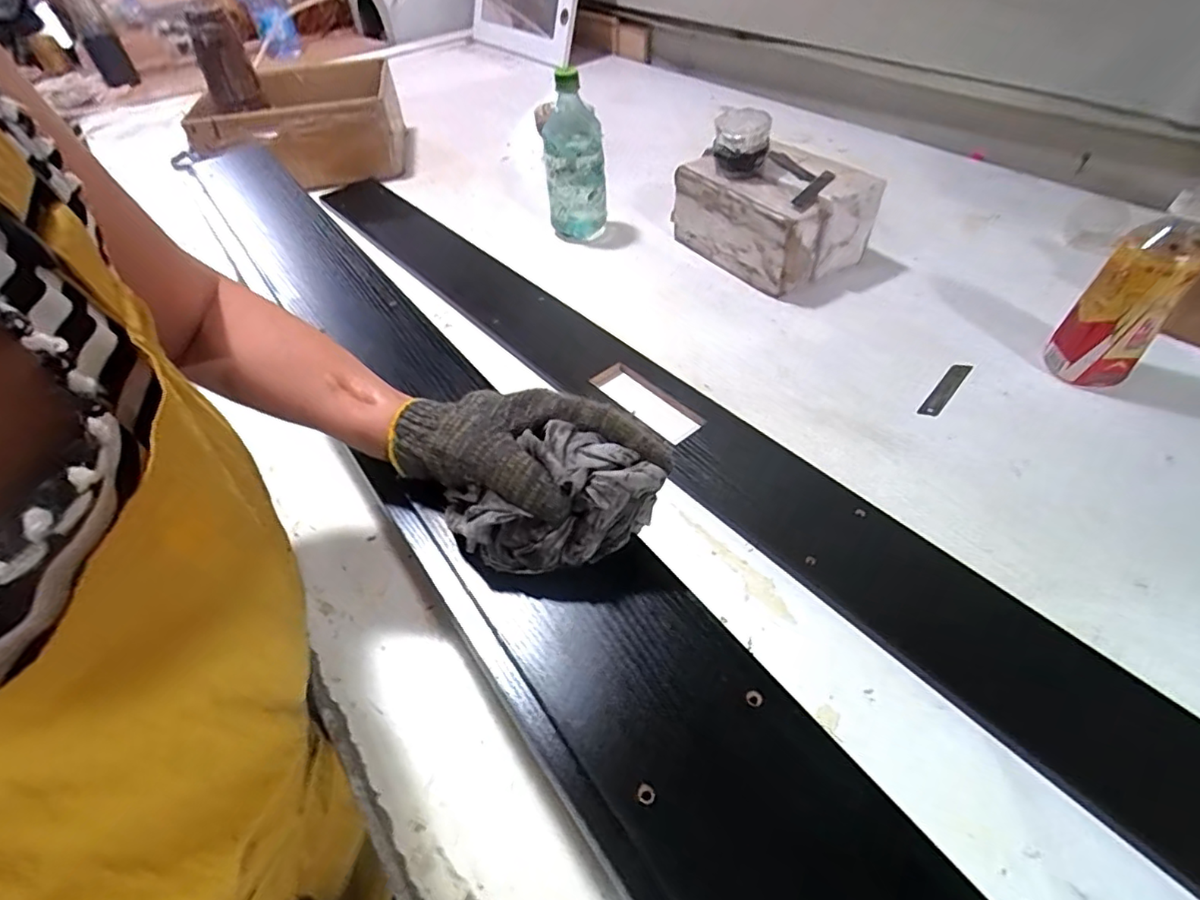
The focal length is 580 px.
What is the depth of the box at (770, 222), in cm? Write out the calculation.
Endpoints: (671, 216), (877, 216)
Physical size ≈ 26.8 cm
Size in pixels = 877 - 671 = 206 px
Distance = focal length * physical size / size in pixels = 580 * 26.8 / 206 = 75.5 cm
